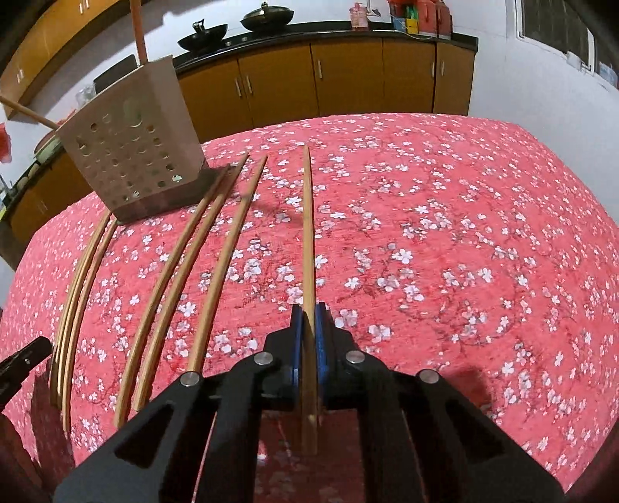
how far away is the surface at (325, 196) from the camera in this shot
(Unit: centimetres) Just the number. 19.4
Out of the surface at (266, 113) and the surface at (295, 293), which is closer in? surface at (295, 293)
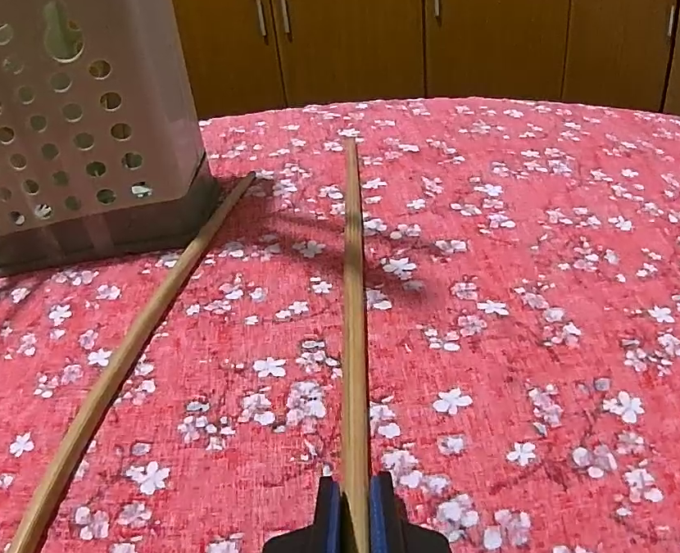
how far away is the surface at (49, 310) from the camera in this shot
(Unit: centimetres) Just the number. 20.1
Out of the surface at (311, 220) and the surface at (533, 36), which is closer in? surface at (311, 220)
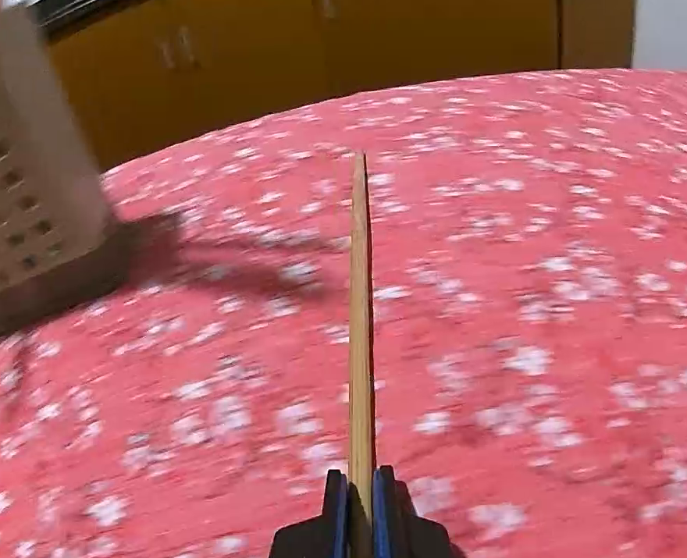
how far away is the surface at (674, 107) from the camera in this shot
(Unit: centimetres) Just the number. 29.7
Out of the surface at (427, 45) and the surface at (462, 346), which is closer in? surface at (462, 346)
